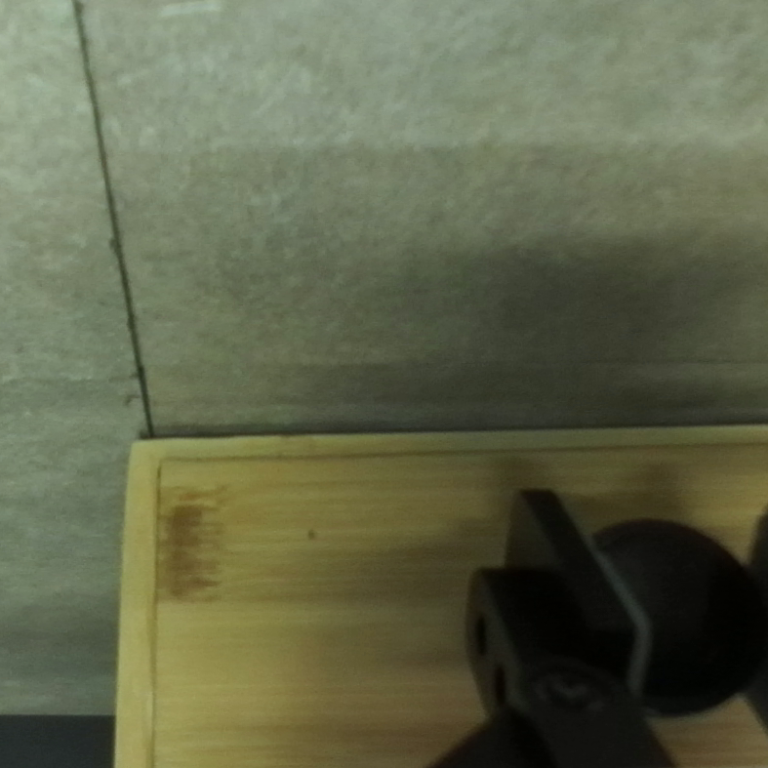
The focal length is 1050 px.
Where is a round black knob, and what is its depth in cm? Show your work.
Location: (678, 616)
Opposite edges: (663, 521), (715, 705)
Span in pixels = √((715 - 663)² + (705 - 521)²) = 191 px
Real span ≈ 2.8 cm
Depth = focal length · real span / span in pixels = 1050 · 2.8 / 191 = 15.4 cm
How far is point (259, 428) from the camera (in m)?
0.202
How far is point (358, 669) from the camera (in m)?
0.171
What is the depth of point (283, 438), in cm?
19.1
